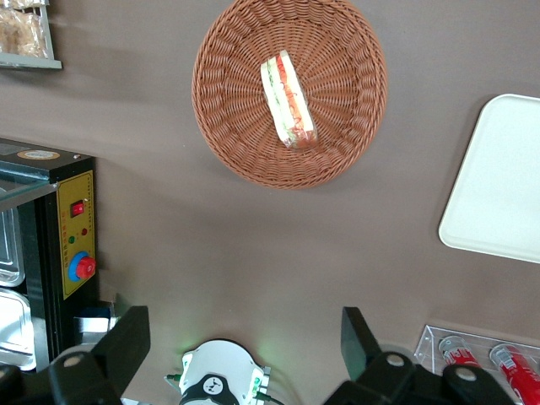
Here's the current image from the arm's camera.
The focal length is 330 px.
Tell me if the basket at (x=354, y=127) is on the right or left side of the gripper as shown in the photo.
A) left
B) right
B
On which side of the gripper's jaws does the sandwich appear in the photo, left or right?
A) right
B) left
A
robot gripper, avoid the basket at (x=354, y=127): which vertical image direction?
A) up
B) down
B
